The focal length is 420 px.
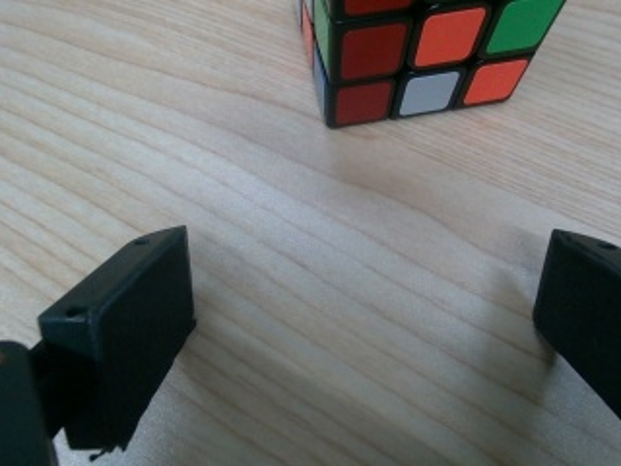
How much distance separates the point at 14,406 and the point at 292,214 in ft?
0.242

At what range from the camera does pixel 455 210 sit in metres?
0.111

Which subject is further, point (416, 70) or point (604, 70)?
point (604, 70)

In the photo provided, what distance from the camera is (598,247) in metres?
0.076

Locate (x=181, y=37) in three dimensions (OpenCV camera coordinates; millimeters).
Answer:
(-43, -64, 140)

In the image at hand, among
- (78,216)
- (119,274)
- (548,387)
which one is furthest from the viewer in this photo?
(78,216)

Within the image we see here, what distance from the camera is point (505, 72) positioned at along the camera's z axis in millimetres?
112

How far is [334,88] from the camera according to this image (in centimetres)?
10.7

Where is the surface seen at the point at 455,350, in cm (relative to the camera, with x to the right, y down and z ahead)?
(3.3, 2.7, 9.6)

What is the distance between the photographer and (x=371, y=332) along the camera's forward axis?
0.099 meters

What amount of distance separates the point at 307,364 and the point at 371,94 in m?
0.070

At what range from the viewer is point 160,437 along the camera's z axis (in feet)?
0.299

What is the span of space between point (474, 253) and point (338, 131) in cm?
5.1

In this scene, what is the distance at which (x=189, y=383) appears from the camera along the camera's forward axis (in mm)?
95

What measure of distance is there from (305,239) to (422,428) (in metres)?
0.051

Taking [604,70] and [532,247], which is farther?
[604,70]

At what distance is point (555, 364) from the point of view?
9.4cm

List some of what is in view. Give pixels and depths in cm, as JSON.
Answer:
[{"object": "cube", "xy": [420, 59], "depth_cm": 10.2}]
